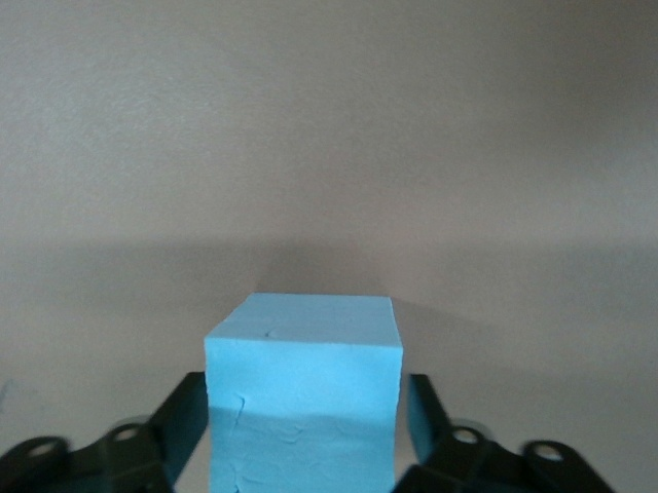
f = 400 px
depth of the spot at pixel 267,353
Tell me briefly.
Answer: Approximately 0.120 m.
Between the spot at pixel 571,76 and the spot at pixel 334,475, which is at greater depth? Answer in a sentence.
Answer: The spot at pixel 571,76 is the farther one.
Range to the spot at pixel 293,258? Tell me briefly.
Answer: Maybe 0.174 m.
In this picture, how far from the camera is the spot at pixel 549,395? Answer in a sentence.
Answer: It's about 0.174 m away.
